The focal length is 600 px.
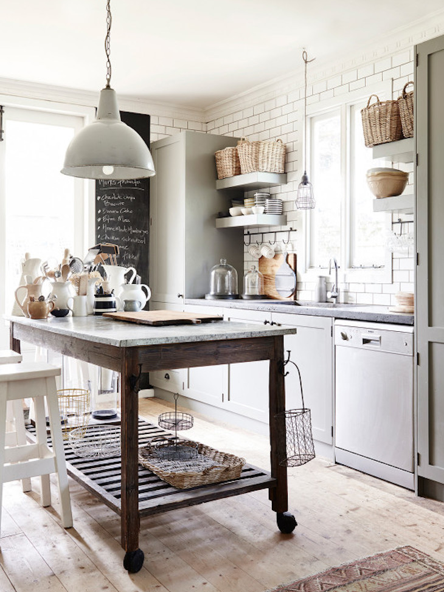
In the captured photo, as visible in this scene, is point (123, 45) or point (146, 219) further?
point (146, 219)

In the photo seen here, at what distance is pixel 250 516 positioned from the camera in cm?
307

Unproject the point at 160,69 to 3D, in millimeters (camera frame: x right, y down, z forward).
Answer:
(-515, -1909, 5088)

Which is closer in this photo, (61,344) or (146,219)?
(61,344)

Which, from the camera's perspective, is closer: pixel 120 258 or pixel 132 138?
pixel 132 138

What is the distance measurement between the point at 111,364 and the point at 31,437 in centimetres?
147

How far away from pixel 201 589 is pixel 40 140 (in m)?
4.49

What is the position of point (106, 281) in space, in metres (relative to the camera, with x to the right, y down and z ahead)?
(-0.73, -0.09, 3.84)

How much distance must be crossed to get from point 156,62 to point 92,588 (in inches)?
157

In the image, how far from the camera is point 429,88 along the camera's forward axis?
325cm

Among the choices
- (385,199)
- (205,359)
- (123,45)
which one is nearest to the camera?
(205,359)

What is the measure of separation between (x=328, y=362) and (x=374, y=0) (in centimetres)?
229

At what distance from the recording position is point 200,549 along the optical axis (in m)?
2.69

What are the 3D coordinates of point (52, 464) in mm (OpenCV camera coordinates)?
(-818, 809, 2897)

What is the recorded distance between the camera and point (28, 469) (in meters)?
2.83

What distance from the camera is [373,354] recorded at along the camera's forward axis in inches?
141

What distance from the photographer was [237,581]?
94.1 inches

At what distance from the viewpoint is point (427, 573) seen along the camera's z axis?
2.46 meters

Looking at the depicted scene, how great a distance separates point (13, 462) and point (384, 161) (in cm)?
315

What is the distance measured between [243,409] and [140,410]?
1.13 meters

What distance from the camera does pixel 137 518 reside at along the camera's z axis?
2495 millimetres

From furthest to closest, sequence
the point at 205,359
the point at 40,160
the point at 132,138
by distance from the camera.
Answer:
the point at 40,160, the point at 132,138, the point at 205,359

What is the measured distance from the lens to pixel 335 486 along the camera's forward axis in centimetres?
351
